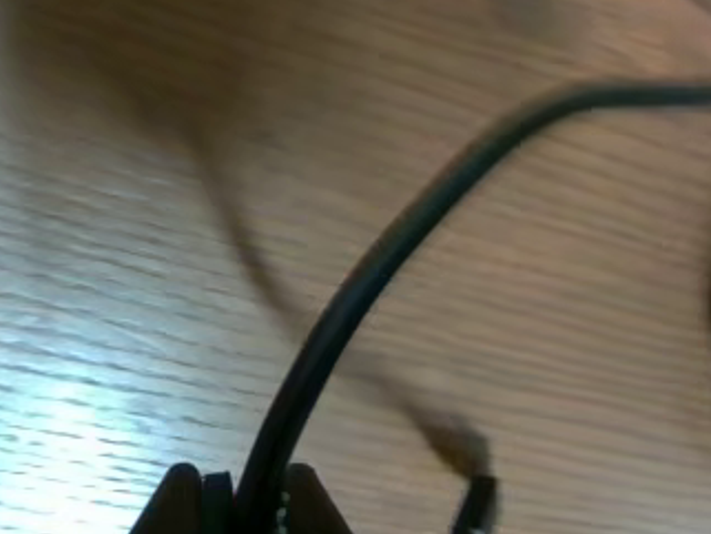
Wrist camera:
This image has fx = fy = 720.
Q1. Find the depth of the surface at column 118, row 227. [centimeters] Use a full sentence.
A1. From the viewpoint of this photo, the surface at column 118, row 227 is 13.5 cm away.

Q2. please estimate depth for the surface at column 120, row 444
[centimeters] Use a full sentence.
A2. In this image, the depth of the surface at column 120, row 444 is roughly 15.1 cm.

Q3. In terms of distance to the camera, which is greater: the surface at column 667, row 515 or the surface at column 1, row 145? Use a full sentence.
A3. Of the pair the surface at column 667, row 515 and the surface at column 1, row 145, the one farther out is the surface at column 667, row 515.

